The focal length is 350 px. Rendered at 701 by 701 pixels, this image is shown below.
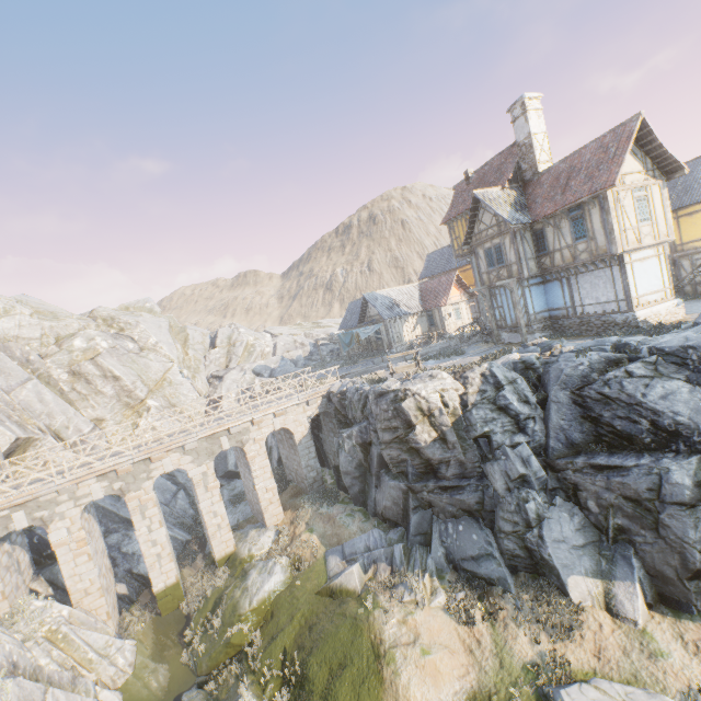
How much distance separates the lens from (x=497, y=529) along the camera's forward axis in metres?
14.2

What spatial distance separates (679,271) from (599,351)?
15.1 meters

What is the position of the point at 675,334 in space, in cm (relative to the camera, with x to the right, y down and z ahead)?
(1317, -64, 1422)

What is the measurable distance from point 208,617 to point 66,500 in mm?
8427

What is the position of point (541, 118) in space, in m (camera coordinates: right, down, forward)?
(11.93, -14.46, 21.88)

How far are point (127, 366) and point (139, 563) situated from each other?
1793cm

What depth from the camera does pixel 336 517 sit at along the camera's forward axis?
19.4 meters

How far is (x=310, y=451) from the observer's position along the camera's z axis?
72.9 ft

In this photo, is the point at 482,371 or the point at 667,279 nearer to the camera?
the point at 482,371

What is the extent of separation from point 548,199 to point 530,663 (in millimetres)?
21075

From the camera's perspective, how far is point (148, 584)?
2022cm

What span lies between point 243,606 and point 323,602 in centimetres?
351

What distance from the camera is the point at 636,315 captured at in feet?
56.0

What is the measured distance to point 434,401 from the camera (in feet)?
51.8

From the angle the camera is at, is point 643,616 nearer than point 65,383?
Yes

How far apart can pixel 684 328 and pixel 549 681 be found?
47.0 ft

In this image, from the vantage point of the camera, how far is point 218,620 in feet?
49.7

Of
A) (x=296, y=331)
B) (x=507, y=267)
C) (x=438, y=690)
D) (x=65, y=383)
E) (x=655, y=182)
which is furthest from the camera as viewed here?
(x=296, y=331)

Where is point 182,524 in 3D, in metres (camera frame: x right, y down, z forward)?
(-12.14, 12.54, 25.31)

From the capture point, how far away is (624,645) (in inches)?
419

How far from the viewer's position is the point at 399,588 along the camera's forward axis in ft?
46.5

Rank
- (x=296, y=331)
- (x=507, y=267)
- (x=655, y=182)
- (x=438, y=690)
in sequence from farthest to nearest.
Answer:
(x=296, y=331), (x=507, y=267), (x=655, y=182), (x=438, y=690)
